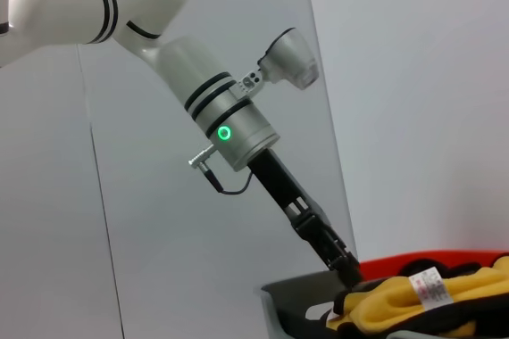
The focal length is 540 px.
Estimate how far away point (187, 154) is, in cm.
82.7
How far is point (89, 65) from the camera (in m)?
0.795
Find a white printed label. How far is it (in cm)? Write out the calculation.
Position in the image: (429, 288)
Endpoints: (418, 296), (443, 283)
Apparent size = sqrt((443 - 418)^2 + (296 - 283)^2) = 28 px
True size: about 2.2 cm
Distance from the camera = focal length * true size / apparent size = 540 * 2.2 / 28 = 42.4 cm
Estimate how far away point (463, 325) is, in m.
0.405
